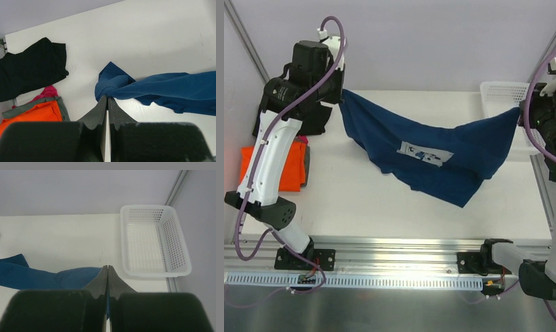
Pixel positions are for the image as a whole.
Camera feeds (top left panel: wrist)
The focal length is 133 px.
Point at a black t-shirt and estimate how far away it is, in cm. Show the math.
Position in the image: (32, 71)
Endpoints: (24, 50), (38, 89)
Apparent span = √((38 − 24)² + (89 − 50)²) = 41 px
Physical span ≈ 17.4 cm
Depth = focal length × physical span ÷ apparent span = 133 × 17.4 ÷ 41 = 56.4 cm
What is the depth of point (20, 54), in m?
0.545
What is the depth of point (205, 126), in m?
0.502
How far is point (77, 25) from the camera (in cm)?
57.5
